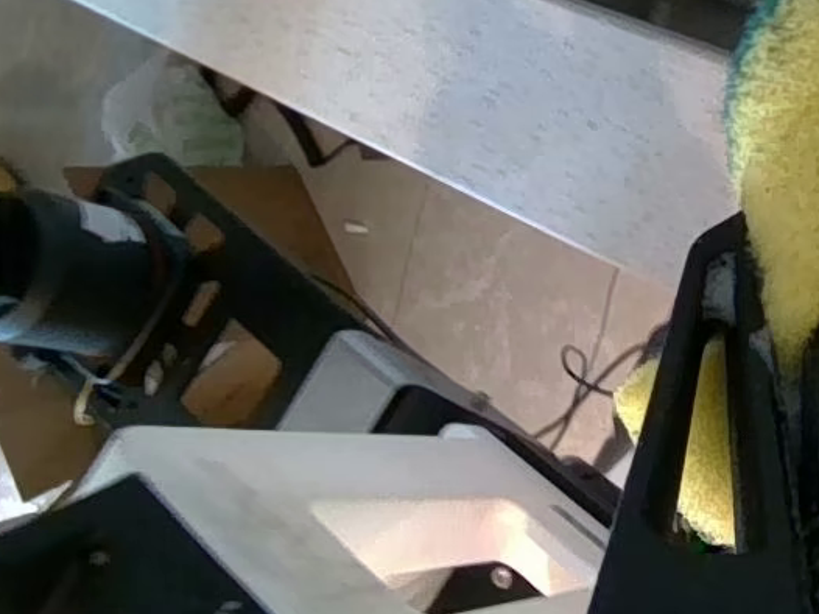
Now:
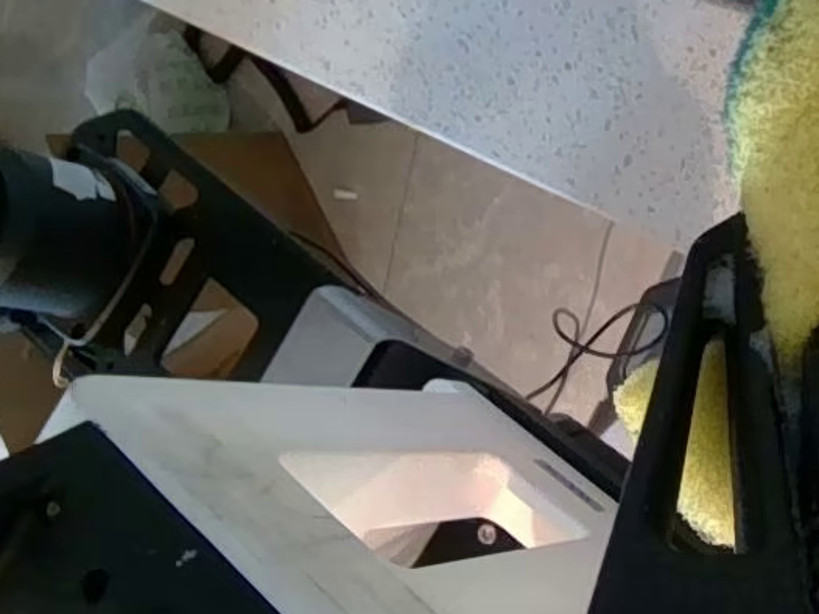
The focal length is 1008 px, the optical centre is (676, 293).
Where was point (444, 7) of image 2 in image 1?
[471, 64]
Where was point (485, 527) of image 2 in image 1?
[499, 570]
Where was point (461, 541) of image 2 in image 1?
[478, 585]
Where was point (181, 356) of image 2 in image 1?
[196, 391]
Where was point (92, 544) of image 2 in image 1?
[137, 593]
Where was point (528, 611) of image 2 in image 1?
out of view
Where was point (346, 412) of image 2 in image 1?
[370, 459]
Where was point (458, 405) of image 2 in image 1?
[476, 451]
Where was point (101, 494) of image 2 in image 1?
[147, 545]
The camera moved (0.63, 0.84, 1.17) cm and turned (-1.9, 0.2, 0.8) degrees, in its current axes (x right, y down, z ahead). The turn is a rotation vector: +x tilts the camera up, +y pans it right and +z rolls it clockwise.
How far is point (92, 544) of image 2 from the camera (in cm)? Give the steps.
Same point in image 1: (137, 593)
Lens distortion: small
Corrected for the turn = (137, 593) rotated by (1.9, -0.2, -0.8) degrees = (142, 565)
Parallax in x = 142 - 92 = 50 px
Pixels from centre = 142 - 676 = -534 px
Depth = (focal length * move right - pixels from centre * move ahead) / parallax = (1008 * 0.63 - (-534) * 1.17) / 50 = (635.04 - (-624.78)) / 50 = 1259.82 / 50 = 25.2 cm
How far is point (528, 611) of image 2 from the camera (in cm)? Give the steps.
Same point in image 1: out of view, so can't triangulate
Estimated depth: about 32.3 cm
